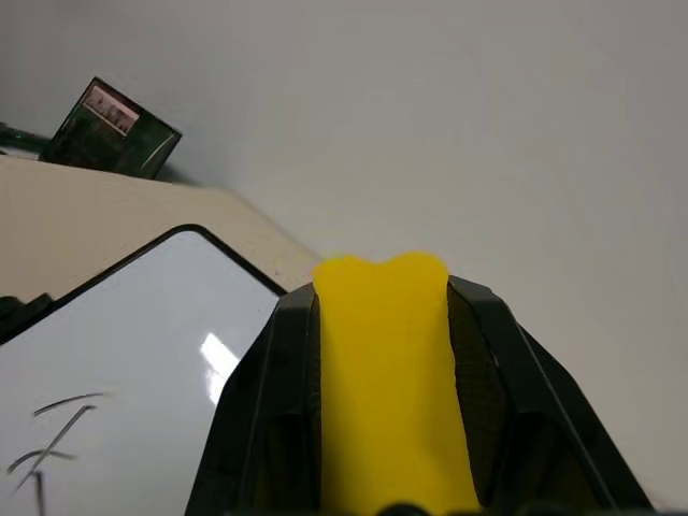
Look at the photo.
| estimated depth of the surface at (369, 478) | 3 inches. |
| camera depth of the surface at (69, 434) | 6 inches. |
| the surface at (328, 328) observed depth | 4 inches. |
| Distance (the surface at (369, 478), the surface at (328, 328)) | 1 inch. |
| distance camera to the surface at (161, 440) | 6 inches. |
| the surface at (232, 257) range from camera | 8 inches. |
